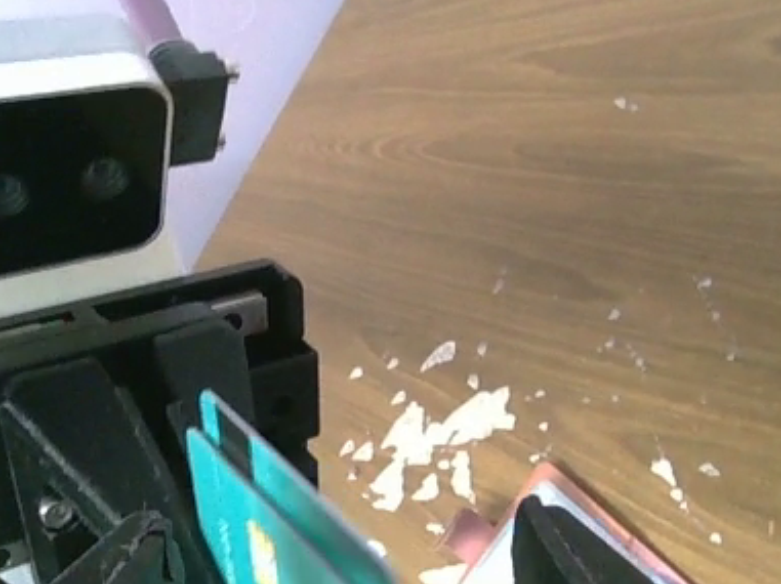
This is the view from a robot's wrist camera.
[request] fingertips—the teal credit card at (312, 572) distance, in centimetres?
[reply] Around 0.6 cm, I'd say.
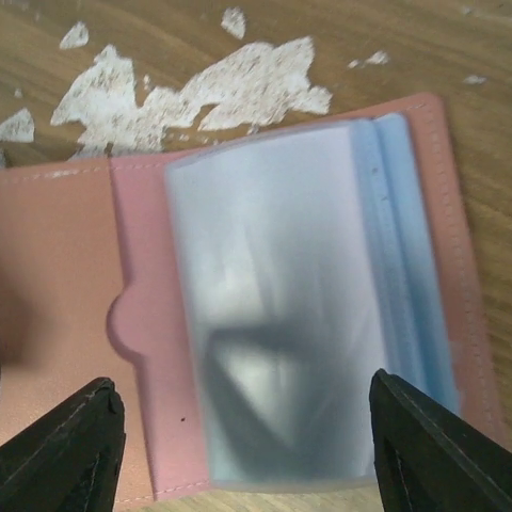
[request] fingertips—the card holder at (20, 277) distance, in centimetres?
[reply] Around 8.0 cm, I'd say.
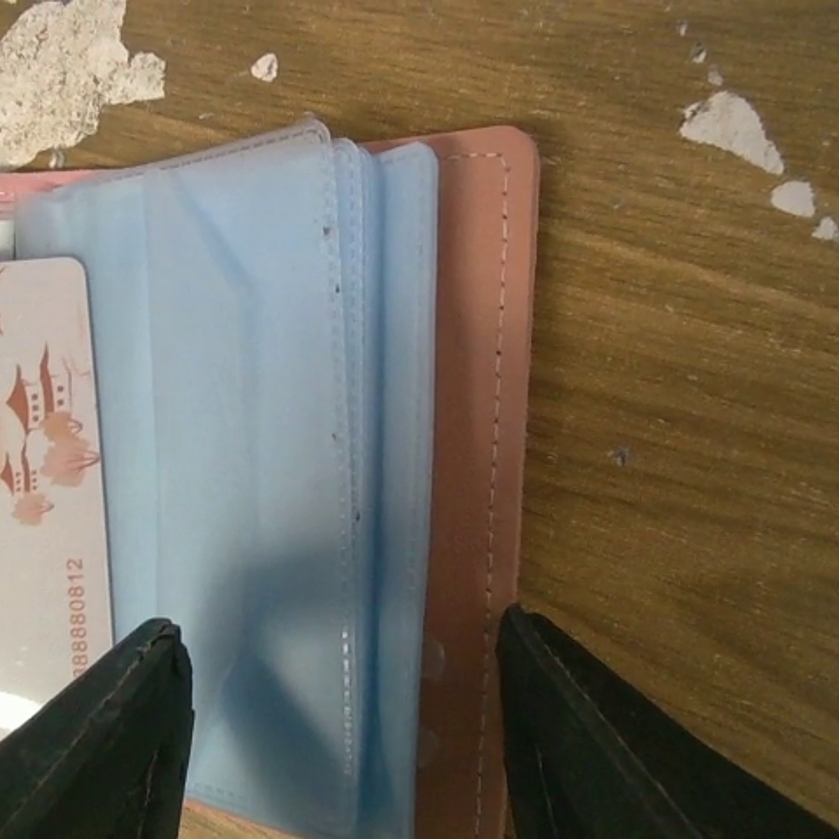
[request] fingertips—the card holder at (471, 350) distance, in centimetres?
[reply] Around 4.6 cm, I'd say.
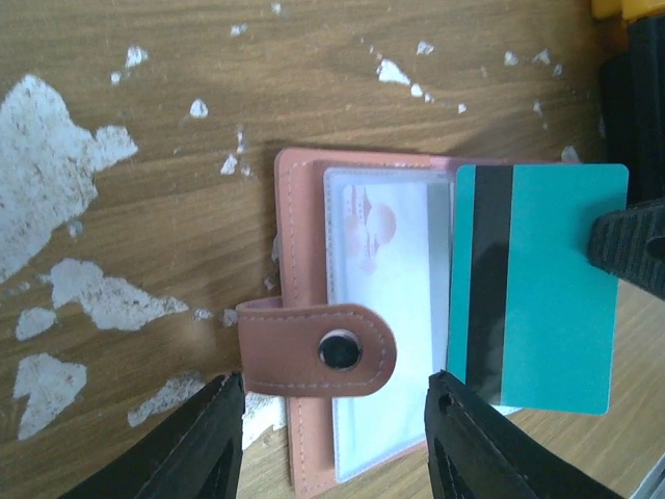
[request] fingertips—the snap at (341, 351) distance, in centimetres?
[reply] Around 1.2 cm, I'd say.
